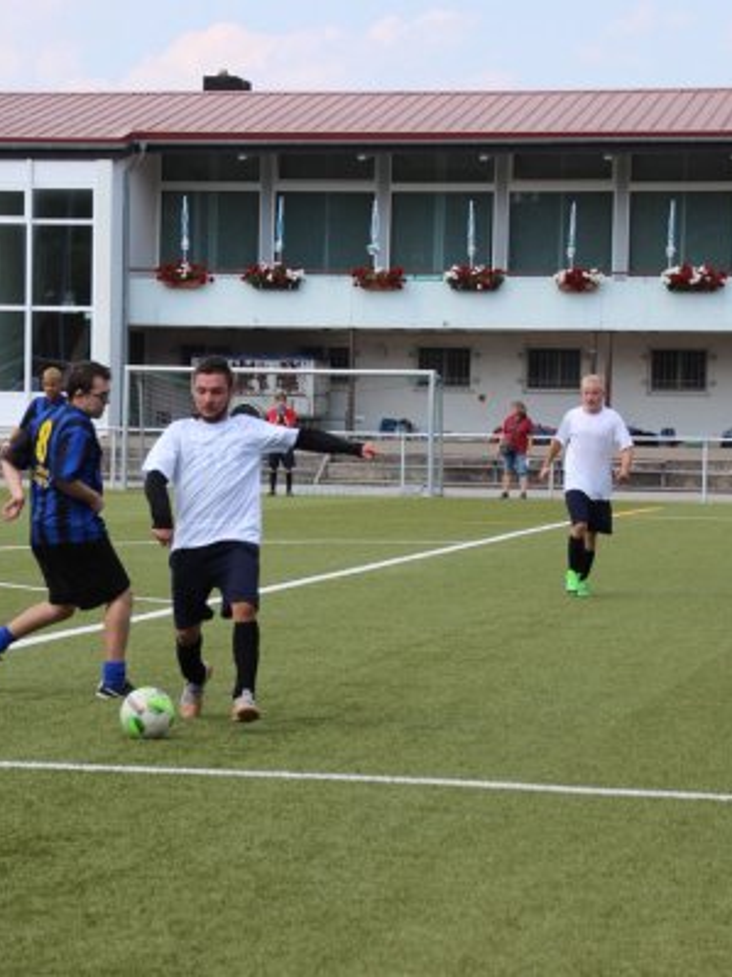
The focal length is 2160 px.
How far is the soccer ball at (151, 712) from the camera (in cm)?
982.8
